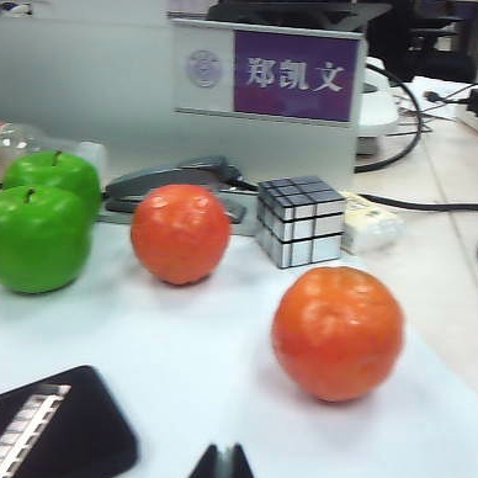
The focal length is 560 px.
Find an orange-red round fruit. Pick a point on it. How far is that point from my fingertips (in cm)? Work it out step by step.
Where the fingertips would meet: at (223, 451), depth ≈ 9.6 cm
Orange-red round fruit: at (338, 320), depth ≈ 29.7 cm
Forward = object depth - fingertip depth = 29.7 - 9.6 = 20.1 cm
Right of the fingertips ≈ 4.2 cm
Down from the fingertips ≈ 0.9 cm
Distance = √(forward² + right² + down²) = √(20.1² + 4.2² + 0.9²) = 20.6 cm
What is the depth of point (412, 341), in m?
0.386
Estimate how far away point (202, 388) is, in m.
0.337
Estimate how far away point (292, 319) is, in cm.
30.7
